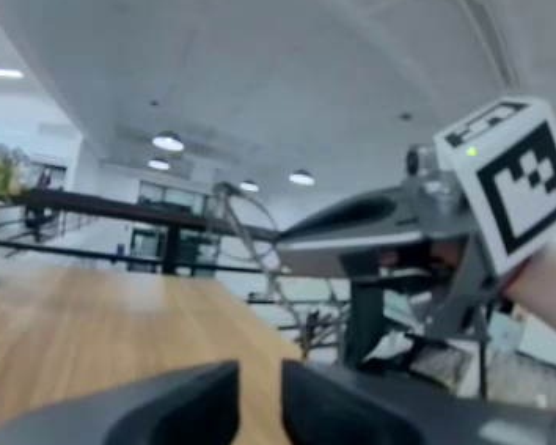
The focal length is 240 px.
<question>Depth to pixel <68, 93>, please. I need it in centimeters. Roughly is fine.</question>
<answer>219 cm.</answer>
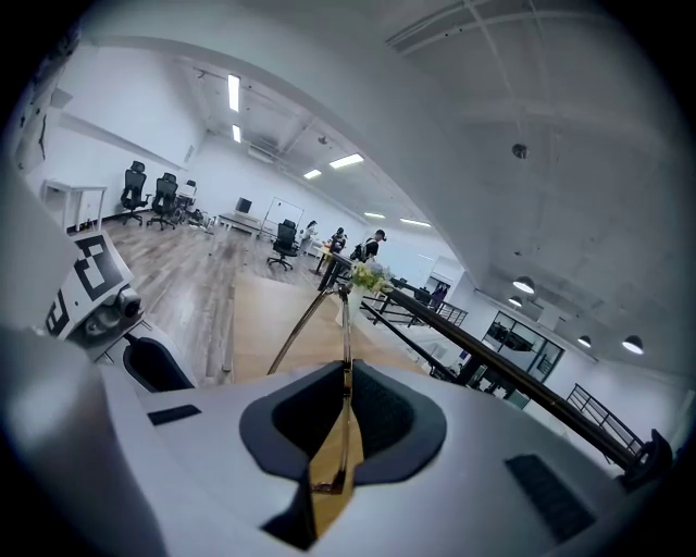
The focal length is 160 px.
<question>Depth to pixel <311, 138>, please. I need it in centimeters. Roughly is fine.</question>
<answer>344 cm.</answer>
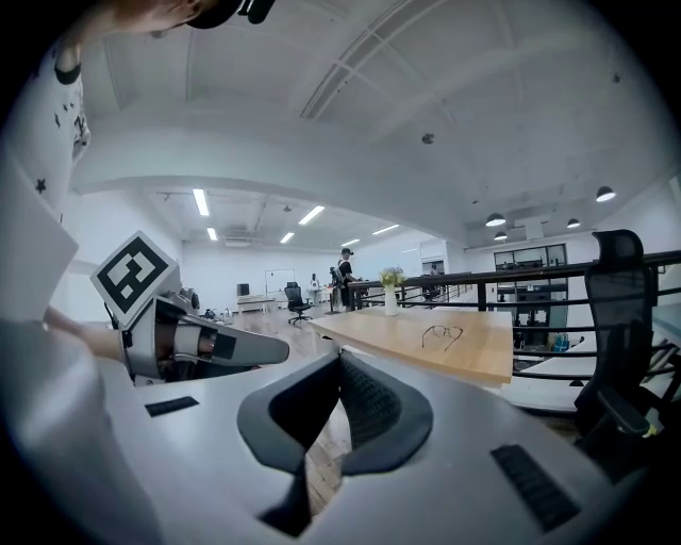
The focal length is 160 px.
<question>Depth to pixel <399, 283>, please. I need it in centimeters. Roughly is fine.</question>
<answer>116 cm.</answer>
